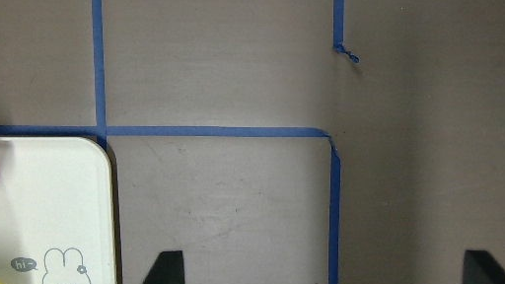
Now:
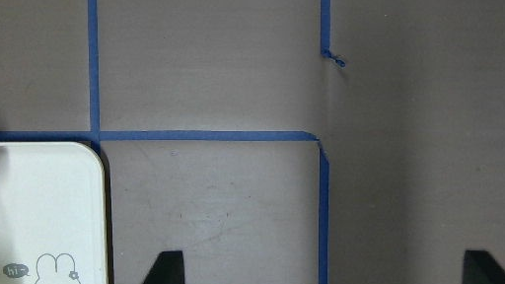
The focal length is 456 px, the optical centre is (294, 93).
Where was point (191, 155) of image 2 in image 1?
[200, 151]
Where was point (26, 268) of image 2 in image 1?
[33, 262]
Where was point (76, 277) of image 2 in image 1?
[84, 271]
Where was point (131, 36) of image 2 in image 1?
[137, 29]
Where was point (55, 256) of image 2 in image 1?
[63, 251]
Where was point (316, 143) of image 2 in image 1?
[327, 140]
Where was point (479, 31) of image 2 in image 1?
[500, 25]
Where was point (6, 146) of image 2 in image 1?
[11, 140]
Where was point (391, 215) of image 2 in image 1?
[403, 213]
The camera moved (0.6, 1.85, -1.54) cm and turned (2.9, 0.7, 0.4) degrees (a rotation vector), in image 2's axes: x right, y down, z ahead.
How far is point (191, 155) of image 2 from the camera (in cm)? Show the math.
In image 1: (200, 151)
Lens distortion: small
With the camera's turn undone = (200, 151) rotated by (-2.9, -0.7, -0.4) degrees = (194, 175)
Shift in y = 175 − 155 = 20 px
Pixels from centre = 175 − 93 = 82 px
Depth = (focal length × move down − pixels from centre × move ahead) / shift = (456 × 1.85 − 82 × (-1.54)) / 20 = (843.6 − (-126.28)) / 20 = 969.88 / 20 = 48.5 cm
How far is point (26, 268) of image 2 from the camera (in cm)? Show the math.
In image 1: (33, 262)
Lens distortion: small
With the camera's turn undone = (33, 262) rotated by (-2.9, -0.7, -0.4) degrees = (21, 292)
Shift in y = 292 − 268 = 24 px
Pixels from centre = 292 − 93 = 199 px
Depth = (focal length × move down − pixels from centre × move ahead) / shift = (456 × 1.85 − 199 × (-1.54)) / 24 = (843.6 − (-306.46)) / 24 = 1150.06 / 24 = 47.9 cm
